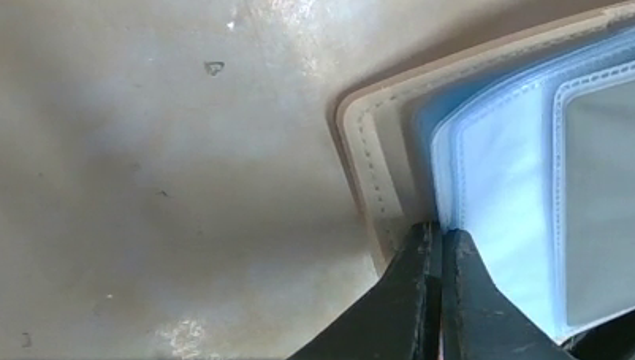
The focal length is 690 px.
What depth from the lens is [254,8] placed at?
0.373ft

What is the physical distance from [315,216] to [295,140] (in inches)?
0.70

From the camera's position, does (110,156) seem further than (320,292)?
No

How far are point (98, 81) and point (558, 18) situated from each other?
9.7 cm

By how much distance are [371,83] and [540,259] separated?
0.064 meters

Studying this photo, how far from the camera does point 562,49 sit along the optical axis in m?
0.133

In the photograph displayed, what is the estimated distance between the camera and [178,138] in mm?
117

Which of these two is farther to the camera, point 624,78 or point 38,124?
point 624,78

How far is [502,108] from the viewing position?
12.9cm

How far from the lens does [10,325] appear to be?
0.383 ft

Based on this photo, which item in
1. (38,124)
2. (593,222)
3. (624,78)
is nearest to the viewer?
(38,124)

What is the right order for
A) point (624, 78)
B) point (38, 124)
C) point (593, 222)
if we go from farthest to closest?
1. point (593, 222)
2. point (624, 78)
3. point (38, 124)

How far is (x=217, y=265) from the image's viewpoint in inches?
5.15

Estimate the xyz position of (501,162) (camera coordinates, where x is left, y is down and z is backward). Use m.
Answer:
(-0.038, -0.004, -0.137)

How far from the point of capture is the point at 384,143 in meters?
0.133

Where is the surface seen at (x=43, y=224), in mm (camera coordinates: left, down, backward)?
(41, 7, -112)

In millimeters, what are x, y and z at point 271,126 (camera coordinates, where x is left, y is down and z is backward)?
(8, -10, -124)

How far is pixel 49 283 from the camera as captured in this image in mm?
117

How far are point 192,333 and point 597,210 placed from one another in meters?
0.092

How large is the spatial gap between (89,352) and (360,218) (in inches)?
2.15

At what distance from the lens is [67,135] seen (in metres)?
0.109

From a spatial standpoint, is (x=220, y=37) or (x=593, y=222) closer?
(x=220, y=37)

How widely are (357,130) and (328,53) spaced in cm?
1.6
